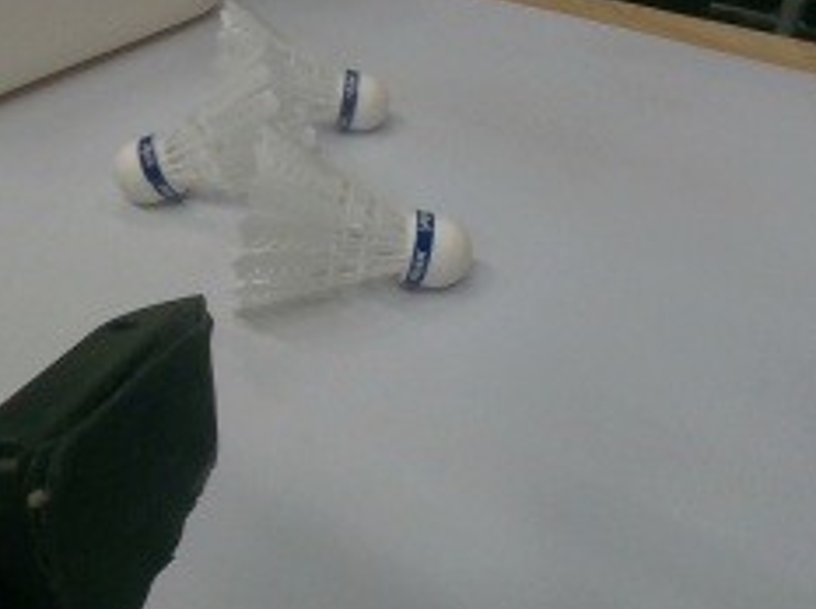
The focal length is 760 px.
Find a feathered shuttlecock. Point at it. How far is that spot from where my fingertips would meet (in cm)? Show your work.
Where the fingertips would meet: pixel (517, 340), depth ≈ 11.2 cm
Feathered shuttlecock: pixel (194, 159), depth ≈ 29.1 cm
Forward = object depth - fingertip depth = 29.1 - 11.2 = 17.9 cm
Right of the fingertips ≈ -10.9 cm
Down from the fingertips ≈ -5.9 cm
Distance = √(forward² + right² + down²) = √(17.9² + (-10.9)² + (-5.9)²) = 21.8 cm
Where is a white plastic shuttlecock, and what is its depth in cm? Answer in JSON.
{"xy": [327, 236], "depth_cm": 24.3}
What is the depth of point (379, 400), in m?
0.238
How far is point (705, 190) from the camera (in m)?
0.331
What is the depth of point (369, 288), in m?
0.277
